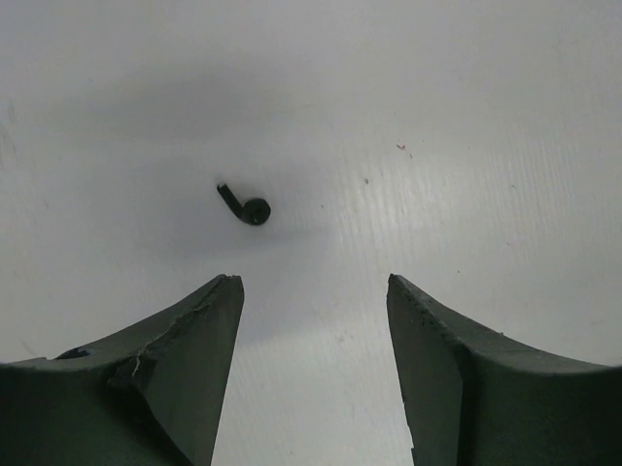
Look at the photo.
Quick one: depth of the point at (478, 104)? Answer in centimetres.

I'd say 21.8 cm.

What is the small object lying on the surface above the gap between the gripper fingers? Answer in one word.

Earbud

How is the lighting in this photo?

The lighting is dim, with soft shadows across the pale surface.

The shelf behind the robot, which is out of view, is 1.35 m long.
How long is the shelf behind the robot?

1.35 m long

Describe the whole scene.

A small black object that looks like an earbud lies on a pale, slightly marked surface. Two dark gripper fingers reach in from the bottom left and bottom right. The rest of the surface is mostly bare, apart from a few small specks and marks.

What's the range from the camera to the tiny black earbud at (250, 208)? Answer in centimetres.

It's 21.0 cm away.

What depth would a depth sensor at the camera report for the point at (154, 280)? Answer in centimetres.

Approximately 21.9 cm.

What is the depth value of the point at (317, 438)? Answer in centimetres.

Approximately 24.5 cm.

